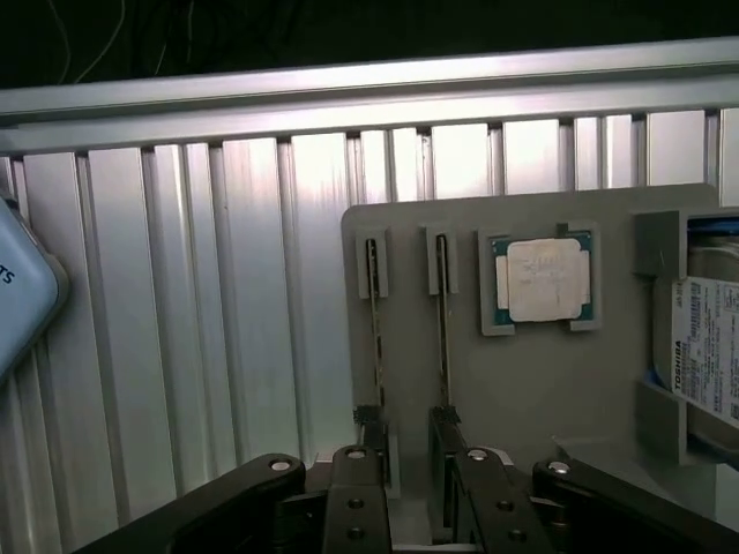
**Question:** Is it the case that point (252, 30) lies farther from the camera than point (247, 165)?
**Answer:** Yes.

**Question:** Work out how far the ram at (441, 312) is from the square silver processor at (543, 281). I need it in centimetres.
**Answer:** 5.5cm.

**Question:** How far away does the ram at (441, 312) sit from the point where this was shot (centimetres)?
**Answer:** 24.3cm.

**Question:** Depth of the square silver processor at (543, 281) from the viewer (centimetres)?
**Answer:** 23.5cm.

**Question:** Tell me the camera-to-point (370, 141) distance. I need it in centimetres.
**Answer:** 25.4cm.

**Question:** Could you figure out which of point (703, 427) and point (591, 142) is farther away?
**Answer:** Point (591, 142).

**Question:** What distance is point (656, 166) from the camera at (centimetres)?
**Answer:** 24.9cm.

